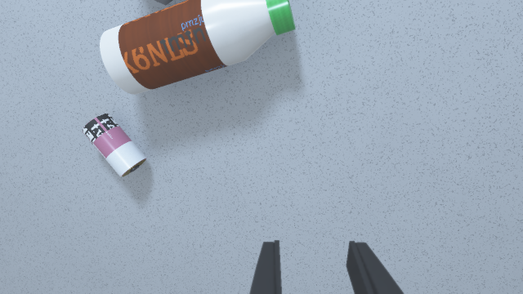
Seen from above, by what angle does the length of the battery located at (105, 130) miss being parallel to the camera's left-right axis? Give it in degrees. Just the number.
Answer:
50
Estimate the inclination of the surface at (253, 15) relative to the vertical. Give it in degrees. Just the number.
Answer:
65
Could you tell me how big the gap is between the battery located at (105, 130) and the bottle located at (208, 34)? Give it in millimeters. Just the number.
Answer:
39
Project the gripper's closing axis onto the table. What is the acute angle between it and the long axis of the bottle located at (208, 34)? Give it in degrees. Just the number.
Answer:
16
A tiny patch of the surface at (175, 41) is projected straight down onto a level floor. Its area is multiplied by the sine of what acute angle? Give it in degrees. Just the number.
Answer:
83
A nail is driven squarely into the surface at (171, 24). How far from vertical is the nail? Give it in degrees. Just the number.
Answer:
20
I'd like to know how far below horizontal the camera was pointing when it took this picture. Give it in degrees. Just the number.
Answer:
73
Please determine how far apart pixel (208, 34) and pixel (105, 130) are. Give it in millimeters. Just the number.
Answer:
124
